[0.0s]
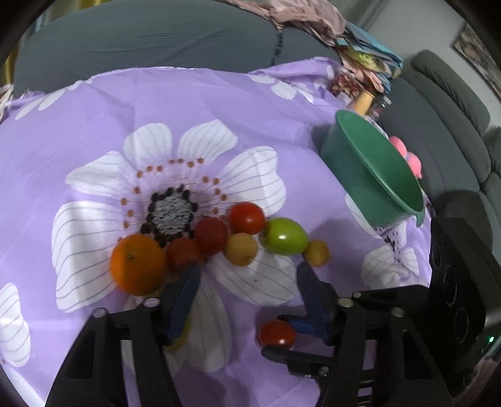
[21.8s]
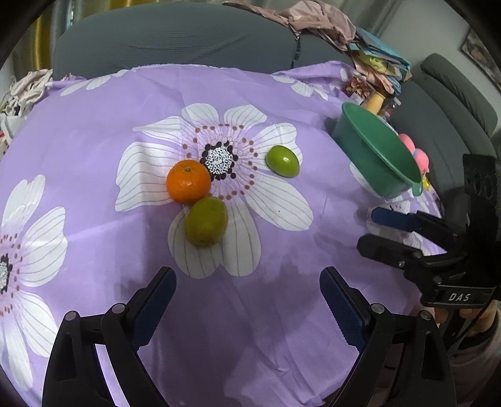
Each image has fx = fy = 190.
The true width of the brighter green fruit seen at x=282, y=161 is forty-five millimetres.
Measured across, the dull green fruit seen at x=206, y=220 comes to thirty-four millimetres.
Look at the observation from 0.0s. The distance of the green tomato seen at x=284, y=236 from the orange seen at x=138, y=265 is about one hundred thirteen millimetres.
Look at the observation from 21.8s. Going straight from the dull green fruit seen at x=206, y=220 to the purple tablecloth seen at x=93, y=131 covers two hundred nineteen millimetres.
